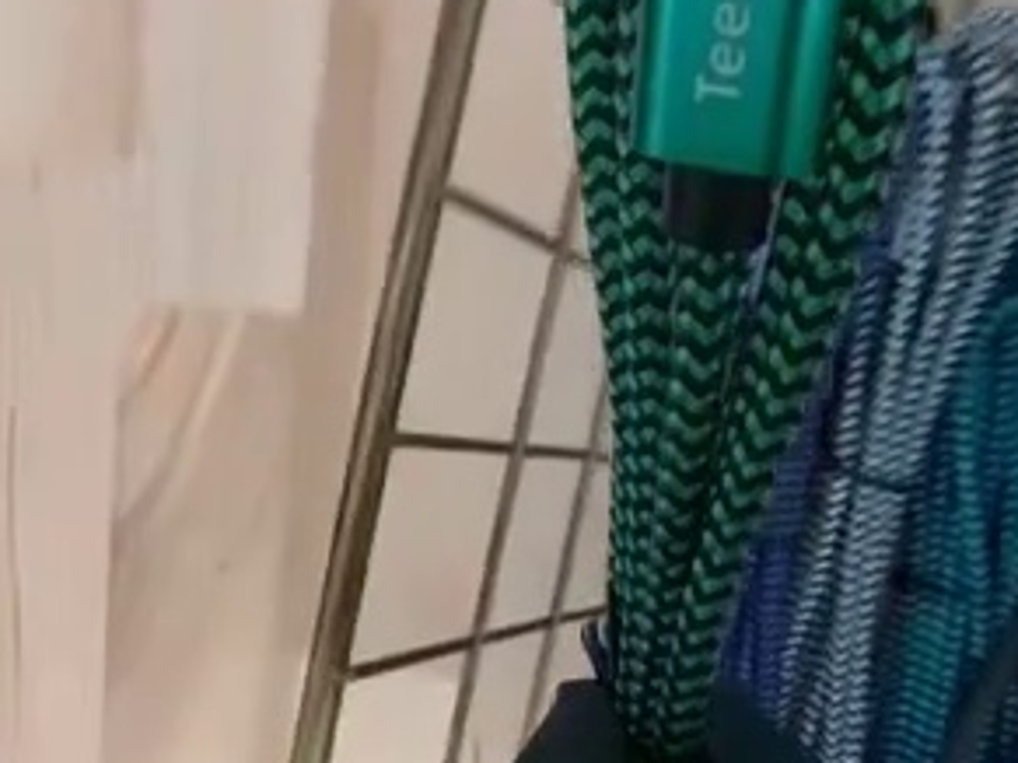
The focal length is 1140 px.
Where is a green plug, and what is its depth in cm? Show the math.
Pixel: (746, 40)
Endpoints: (645, 20), (830, 40)
Apparent size = √((830 − 645)² + (40 − 20)²) = 186 px
Actual size ≈ 1.2 cm
Distance from the camera = focal length × actual size ÷ apparent size = 1140 × 1.2 ÷ 186 = 7.4 cm
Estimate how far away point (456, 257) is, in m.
0.258
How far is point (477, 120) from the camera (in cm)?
25.4
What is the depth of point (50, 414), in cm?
28.3
